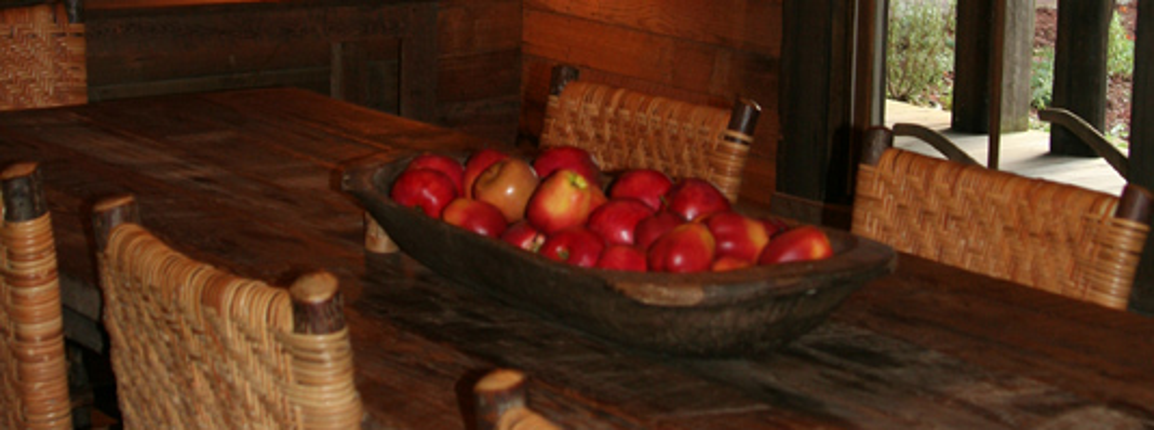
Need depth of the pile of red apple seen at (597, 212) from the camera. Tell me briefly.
The depth of the pile of red apple seen at (597, 212) is 282 cm.
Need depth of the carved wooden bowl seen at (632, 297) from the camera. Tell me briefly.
The depth of the carved wooden bowl seen at (632, 297) is 260 cm.
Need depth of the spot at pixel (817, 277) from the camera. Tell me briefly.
The depth of the spot at pixel (817, 277) is 263 cm.
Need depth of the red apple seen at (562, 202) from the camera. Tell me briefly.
The depth of the red apple seen at (562, 202) is 286 cm.
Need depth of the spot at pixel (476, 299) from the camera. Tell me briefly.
The depth of the spot at pixel (476, 299) is 295 cm.
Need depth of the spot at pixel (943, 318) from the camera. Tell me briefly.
The depth of the spot at pixel (943, 318) is 288 cm.
